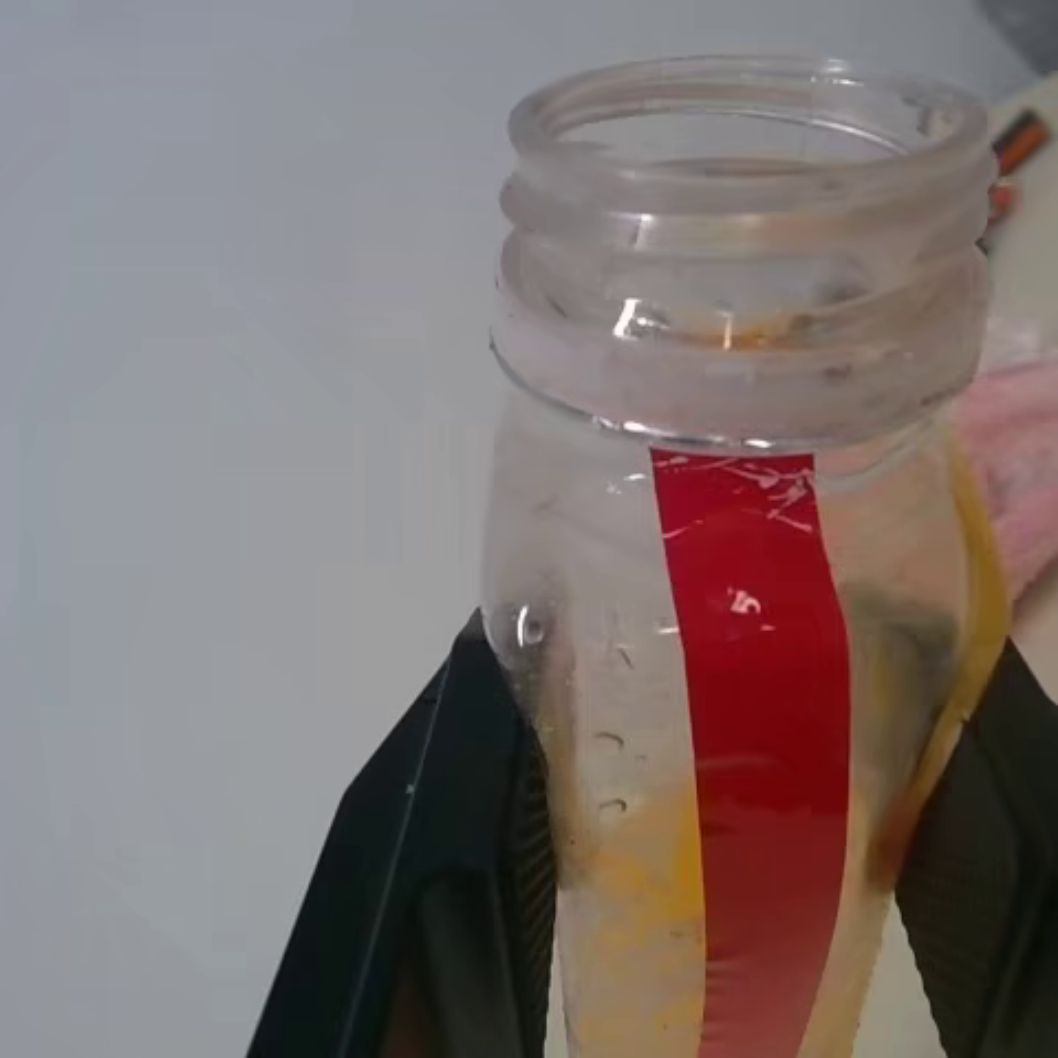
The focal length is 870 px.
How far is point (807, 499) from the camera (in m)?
0.07
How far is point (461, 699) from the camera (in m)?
0.07
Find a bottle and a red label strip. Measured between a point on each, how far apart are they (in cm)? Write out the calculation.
Bottle: pixel (746, 607), depth: about 6.3 cm
Red label strip: pixel (739, 519), depth: about 6.7 cm
Difference across the image: about 0.6 cm
Depth difference = 6.7 - 6.3 = 0.4 cm
Straight-line distance = sqrt(difference across the image^2 + depth difference^2) = sqrt(0.6^2 + 0.4^2) = 0.7 cm
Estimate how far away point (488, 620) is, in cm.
7.7
